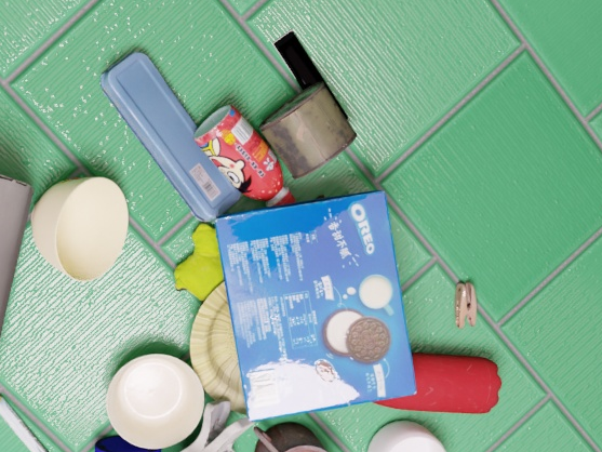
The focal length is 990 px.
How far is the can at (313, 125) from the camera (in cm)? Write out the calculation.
Opposite edges: (276, 155), (341, 108)
Real size ≈ 9.2 cm
Size in pixels = √((341 − 276)² + (155 − 108)²) = 80 px
Distance = focal length × real size ÷ size in pixels = 990 × 9.2 ÷ 80 = 113.8 cm
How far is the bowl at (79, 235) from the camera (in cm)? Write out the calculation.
Opposite edges: (80, 178), (79, 281)
Real size ≈ 11.6 cm
Size in pixels = √((80 − 79)² + (281 − 178)²) = 103 px
Distance = focal length × real size ÷ size in pixels = 990 × 11.6 ÷ 103 = 111.5 cm
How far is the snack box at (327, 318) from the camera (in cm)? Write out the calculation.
Opposite edges: (300, 203), (333, 408)
Real size ≈ 23.8 cm
Size in pixels = √((333 − 300)² + (408 − 203)²) = 208 px
Distance = focal length × real size ÷ size in pixels = 990 × 23.8 ÷ 208 = 113.3 cm
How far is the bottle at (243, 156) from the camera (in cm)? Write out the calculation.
Opposite edges: (209, 115), (285, 204)
Real size ≈ 13.4 cm
Size in pixels = √((285 − 209)² + (204 − 115)²) = 117 px
Distance = focal length × real size ÷ size in pixels = 990 × 13.4 ÷ 117 = 113.4 cm
